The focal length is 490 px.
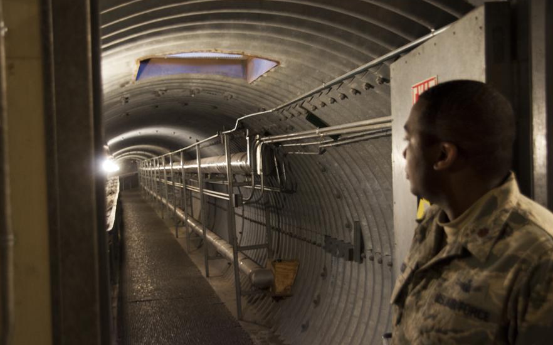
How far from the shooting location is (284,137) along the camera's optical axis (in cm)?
659

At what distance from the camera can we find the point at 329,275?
6826 mm

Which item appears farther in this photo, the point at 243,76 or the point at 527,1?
the point at 243,76

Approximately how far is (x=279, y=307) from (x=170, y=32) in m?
5.13

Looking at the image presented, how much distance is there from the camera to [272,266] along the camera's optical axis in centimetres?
769

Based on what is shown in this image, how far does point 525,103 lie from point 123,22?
10.2ft

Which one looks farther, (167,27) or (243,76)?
(243,76)

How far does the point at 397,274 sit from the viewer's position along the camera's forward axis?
281 centimetres

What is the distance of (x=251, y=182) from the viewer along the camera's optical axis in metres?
8.96

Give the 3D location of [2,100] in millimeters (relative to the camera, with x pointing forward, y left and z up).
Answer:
(1354, 761, 201)

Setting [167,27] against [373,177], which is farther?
[373,177]

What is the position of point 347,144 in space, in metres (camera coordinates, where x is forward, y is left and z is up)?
(5.39, -0.79, 0.31)

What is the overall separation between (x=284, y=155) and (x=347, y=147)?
7.78 ft

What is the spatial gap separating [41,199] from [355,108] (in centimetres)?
394

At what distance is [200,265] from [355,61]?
8.41 meters

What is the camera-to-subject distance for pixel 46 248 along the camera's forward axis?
1.59 m

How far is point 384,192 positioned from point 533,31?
2908mm

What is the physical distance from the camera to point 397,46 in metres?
4.00

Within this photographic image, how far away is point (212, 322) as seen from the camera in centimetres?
673

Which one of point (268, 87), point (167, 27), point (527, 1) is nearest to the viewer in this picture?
point (527, 1)

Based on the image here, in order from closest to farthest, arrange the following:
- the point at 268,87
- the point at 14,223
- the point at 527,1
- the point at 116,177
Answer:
1. the point at 14,223
2. the point at 527,1
3. the point at 268,87
4. the point at 116,177

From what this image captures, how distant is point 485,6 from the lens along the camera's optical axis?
95.8 inches

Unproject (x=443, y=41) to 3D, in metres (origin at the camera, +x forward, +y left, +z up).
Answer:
(2.62, -0.90, 0.70)
